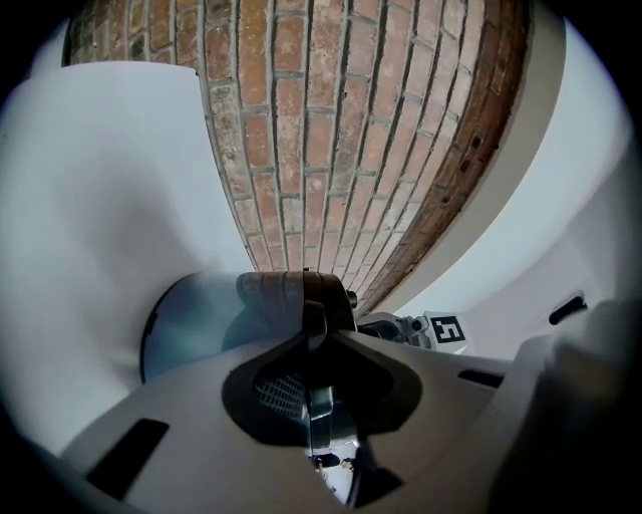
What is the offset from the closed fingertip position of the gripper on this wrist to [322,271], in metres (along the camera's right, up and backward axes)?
(0.017, -0.008, -0.495)

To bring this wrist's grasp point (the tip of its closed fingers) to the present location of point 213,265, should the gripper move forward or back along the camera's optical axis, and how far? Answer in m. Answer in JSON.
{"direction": "forward", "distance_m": 0.166}

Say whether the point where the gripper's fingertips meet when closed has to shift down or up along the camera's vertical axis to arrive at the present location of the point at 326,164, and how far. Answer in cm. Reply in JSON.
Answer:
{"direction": "up", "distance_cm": 24.7}

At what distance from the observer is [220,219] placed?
302mm

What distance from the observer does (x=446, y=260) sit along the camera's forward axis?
1.411 feet

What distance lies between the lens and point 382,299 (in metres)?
0.899

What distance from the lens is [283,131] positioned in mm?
232

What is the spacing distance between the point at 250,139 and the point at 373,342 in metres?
0.351

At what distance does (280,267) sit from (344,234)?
0.267 metres

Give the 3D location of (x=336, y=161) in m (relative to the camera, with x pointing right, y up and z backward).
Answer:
(0.042, 0.199, -0.288)

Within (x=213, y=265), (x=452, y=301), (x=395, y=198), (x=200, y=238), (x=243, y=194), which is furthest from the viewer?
(x=452, y=301)

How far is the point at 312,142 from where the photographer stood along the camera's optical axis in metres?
0.254

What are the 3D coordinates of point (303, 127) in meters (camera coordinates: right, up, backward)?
(-0.024, 0.237, -0.232)

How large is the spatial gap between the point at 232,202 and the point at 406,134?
1.389ft

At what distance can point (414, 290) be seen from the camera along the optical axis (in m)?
0.594

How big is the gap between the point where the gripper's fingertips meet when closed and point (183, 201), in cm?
26.3

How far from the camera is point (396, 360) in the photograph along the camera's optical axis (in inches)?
2.22

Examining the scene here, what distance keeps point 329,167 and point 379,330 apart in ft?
1.101

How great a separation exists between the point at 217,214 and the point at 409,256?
0.680 meters

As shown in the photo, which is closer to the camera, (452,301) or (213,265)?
(213,265)

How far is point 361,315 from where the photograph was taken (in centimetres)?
116.8

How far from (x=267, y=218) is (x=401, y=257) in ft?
1.751

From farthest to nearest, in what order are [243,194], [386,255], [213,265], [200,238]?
[386,255] > [243,194] > [213,265] > [200,238]

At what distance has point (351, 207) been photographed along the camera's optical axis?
38.3cm

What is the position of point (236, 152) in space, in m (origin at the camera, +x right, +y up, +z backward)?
(-0.159, 0.207, -0.248)

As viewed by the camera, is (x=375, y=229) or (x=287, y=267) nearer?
(x=375, y=229)

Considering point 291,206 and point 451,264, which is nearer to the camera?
point 291,206
